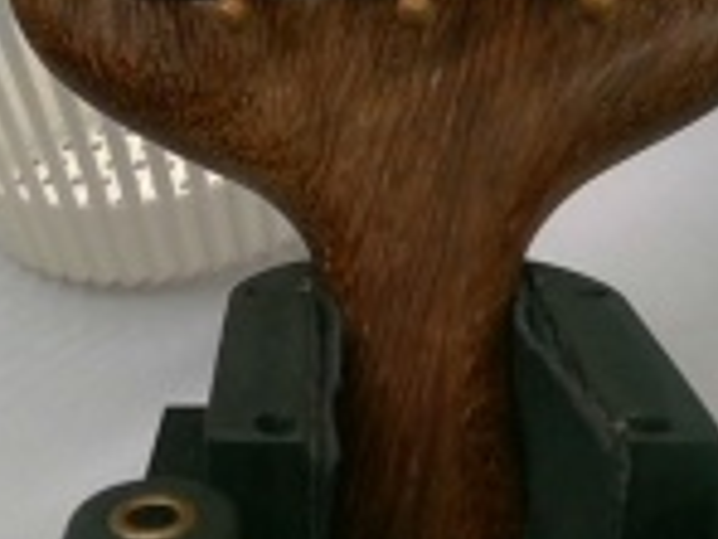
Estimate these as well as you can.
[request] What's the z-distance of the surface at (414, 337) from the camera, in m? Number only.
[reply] 0.090
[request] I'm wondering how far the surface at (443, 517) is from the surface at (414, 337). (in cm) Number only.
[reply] 1.5
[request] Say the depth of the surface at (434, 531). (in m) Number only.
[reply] 0.086
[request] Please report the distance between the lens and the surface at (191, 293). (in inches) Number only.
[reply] 10.6
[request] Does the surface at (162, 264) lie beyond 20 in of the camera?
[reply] no
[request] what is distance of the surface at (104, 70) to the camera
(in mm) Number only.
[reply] 90
